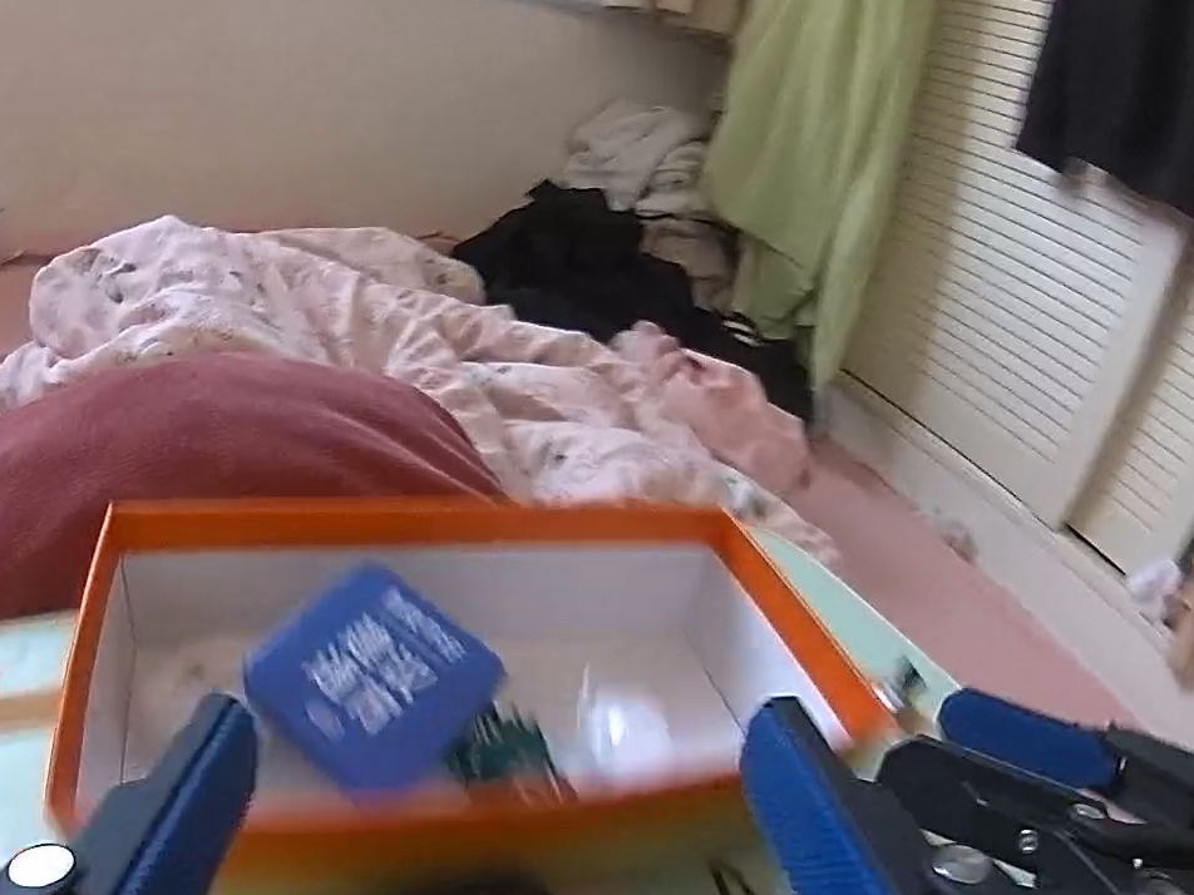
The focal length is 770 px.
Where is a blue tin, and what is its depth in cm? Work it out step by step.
Location: (374, 695)
Opposite edges: (290, 618), (452, 748)
Span in pixels = sqrt((452 - 290)**2 + (748 - 618)**2) = 208 px
Actual span ~ 6.7 cm
Distance from the camera = focal length * actual span / span in pixels = 770 * 6.7 / 208 = 24.8 cm
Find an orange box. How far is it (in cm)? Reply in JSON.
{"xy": [776, 599], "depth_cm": 27.8}
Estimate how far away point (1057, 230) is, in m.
0.786
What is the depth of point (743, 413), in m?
0.773
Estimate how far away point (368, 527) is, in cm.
27.3
